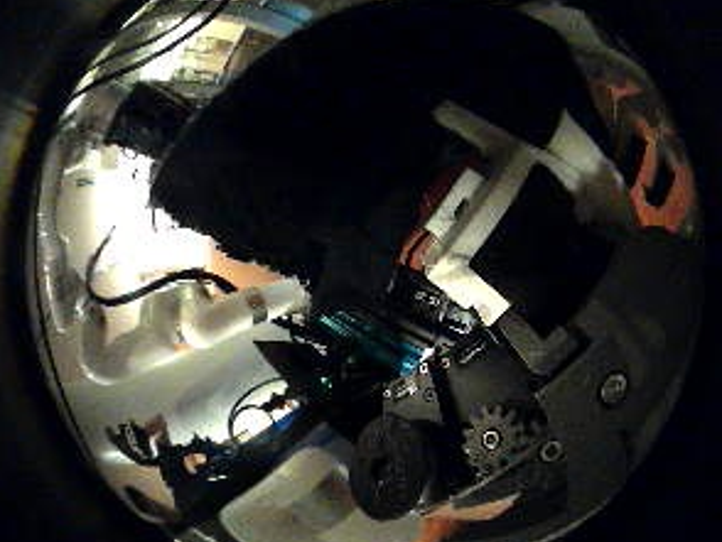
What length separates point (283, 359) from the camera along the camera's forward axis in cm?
42.9

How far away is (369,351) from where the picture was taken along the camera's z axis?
0.415 metres

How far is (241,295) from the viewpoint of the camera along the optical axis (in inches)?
15.77

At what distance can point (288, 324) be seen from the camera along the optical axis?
0.523 metres

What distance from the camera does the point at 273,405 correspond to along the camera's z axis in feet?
0.841

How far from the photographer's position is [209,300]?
0.358 m

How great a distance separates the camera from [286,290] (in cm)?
47.3

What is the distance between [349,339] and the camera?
0.449 m

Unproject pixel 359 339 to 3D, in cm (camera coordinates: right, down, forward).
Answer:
(-0.3, 16.3, 42.7)

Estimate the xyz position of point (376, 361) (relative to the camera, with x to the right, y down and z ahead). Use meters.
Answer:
(0.036, 0.212, 0.408)

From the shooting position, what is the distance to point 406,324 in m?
0.342

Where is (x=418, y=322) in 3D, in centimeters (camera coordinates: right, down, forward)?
(10.8, 9.8, 33.4)
